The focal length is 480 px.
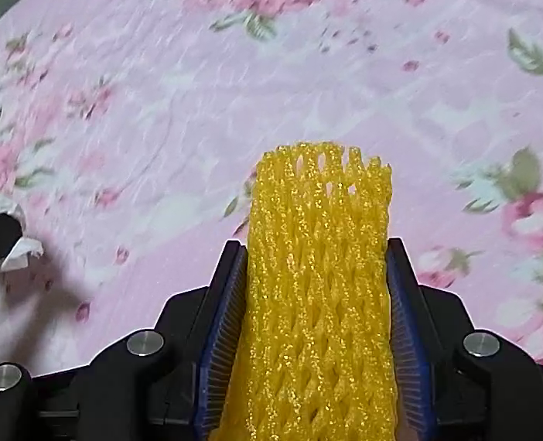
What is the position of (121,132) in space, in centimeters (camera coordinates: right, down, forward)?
(-9.1, -5.0, 27.4)

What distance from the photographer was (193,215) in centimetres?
22.4

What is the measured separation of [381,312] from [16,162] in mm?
272

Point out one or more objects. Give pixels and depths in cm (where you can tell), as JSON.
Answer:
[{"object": "pink floral cloth", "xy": [396, 66], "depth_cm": 25.1}, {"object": "yellow foam fruit net", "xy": [319, 313]}]

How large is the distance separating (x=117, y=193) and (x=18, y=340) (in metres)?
0.094

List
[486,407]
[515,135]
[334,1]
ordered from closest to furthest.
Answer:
[486,407], [515,135], [334,1]

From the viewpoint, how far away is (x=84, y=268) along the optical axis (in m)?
0.222

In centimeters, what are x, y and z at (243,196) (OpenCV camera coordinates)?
(-1.3, -1.1, 22.4)

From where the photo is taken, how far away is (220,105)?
266 millimetres

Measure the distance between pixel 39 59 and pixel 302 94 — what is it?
245 millimetres

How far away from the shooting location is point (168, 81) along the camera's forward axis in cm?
29.2

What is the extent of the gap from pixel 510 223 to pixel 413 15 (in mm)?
162

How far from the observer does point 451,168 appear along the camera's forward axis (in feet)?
0.667

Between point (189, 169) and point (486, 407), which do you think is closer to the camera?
point (486, 407)

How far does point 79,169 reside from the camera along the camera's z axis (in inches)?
10.38

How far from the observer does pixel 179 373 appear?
0.077 meters

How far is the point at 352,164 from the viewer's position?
0.119 m

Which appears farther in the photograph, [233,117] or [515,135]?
[233,117]
